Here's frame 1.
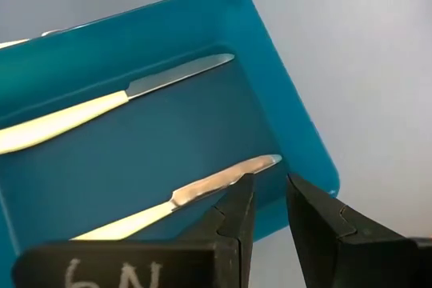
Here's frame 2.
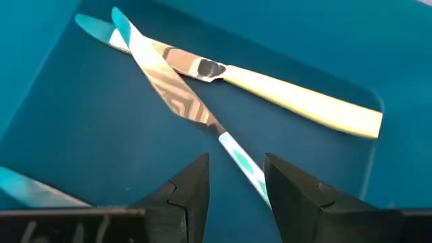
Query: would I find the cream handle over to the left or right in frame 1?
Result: left
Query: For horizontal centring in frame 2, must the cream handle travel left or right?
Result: left
